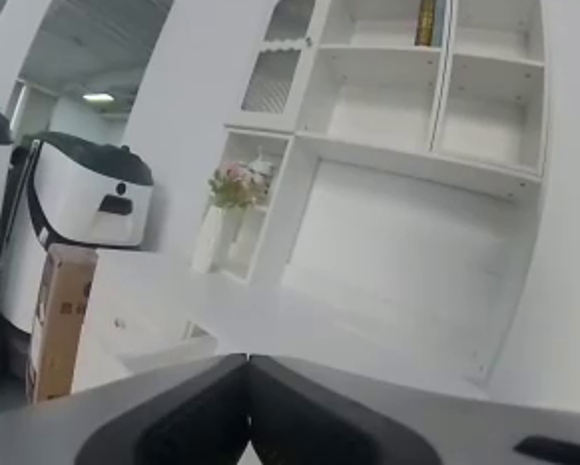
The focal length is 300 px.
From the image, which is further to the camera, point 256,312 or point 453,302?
point 453,302

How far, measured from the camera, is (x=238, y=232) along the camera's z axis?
43.76 inches

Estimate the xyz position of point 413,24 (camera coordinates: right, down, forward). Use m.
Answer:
(0.522, -0.821, 1.035)

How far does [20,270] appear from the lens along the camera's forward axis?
37.26 inches

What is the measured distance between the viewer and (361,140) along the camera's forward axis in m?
0.854

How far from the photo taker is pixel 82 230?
3.449 feet

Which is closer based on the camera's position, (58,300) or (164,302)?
(164,302)

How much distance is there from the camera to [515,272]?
31.07 inches

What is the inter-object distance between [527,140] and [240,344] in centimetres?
99.9

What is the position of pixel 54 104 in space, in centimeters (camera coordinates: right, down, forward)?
(-520.4, -283.1, 516.2)

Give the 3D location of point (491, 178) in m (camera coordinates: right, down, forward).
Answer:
(0.550, -0.137, 0.750)

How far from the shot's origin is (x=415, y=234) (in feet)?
3.263

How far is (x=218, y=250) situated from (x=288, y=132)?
17.59 inches

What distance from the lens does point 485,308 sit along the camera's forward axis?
0.875m

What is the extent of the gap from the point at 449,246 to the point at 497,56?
0.585 meters

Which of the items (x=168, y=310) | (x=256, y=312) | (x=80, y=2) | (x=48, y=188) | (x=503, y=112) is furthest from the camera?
(x=80, y=2)

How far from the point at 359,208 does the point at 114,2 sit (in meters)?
3.032

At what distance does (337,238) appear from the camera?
3.641ft

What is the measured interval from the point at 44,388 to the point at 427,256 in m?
1.422

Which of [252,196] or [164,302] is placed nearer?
[164,302]

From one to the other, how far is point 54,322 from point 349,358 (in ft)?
2.998

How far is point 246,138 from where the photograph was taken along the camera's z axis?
1063 millimetres

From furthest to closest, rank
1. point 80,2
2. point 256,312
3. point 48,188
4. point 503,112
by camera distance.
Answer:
1. point 80,2
2. point 48,188
3. point 503,112
4. point 256,312
